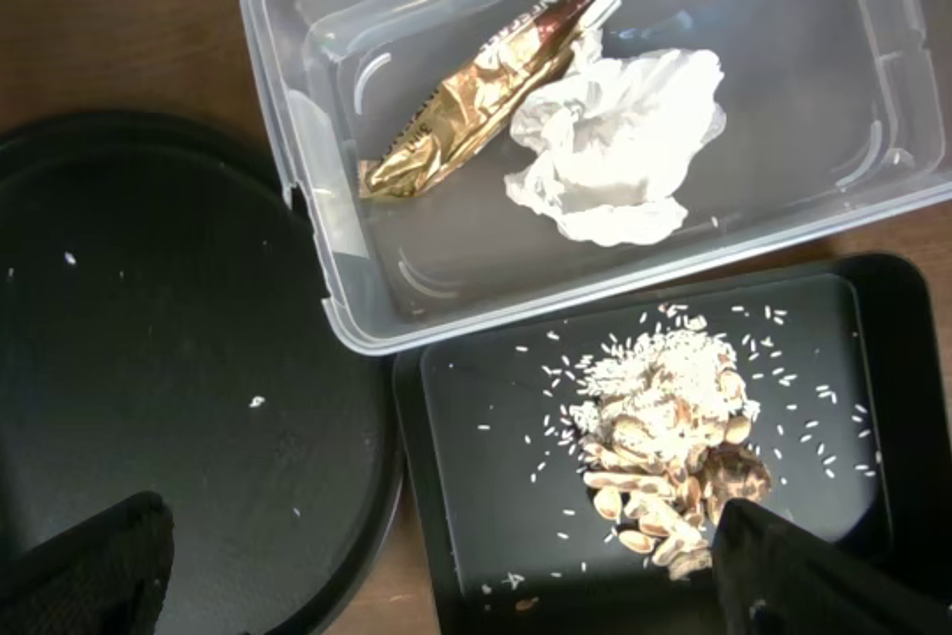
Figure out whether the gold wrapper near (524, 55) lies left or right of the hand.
right
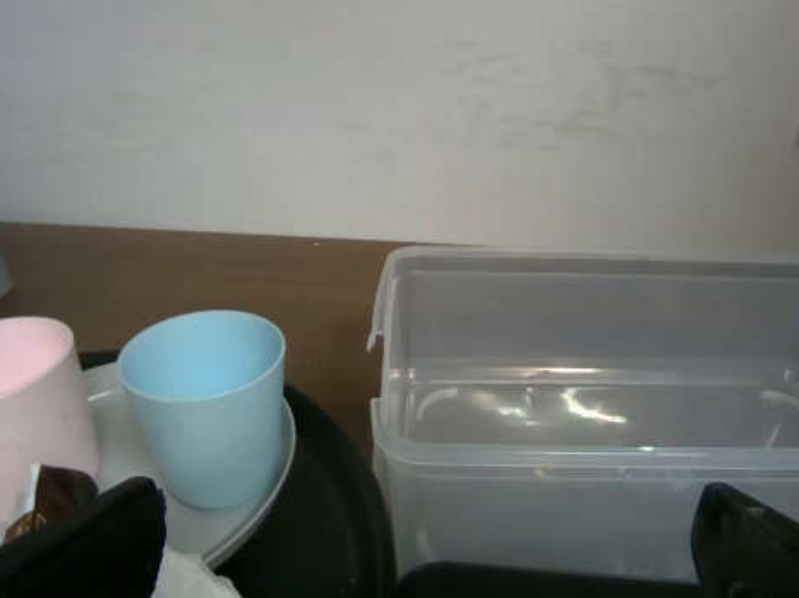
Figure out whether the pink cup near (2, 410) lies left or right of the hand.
left
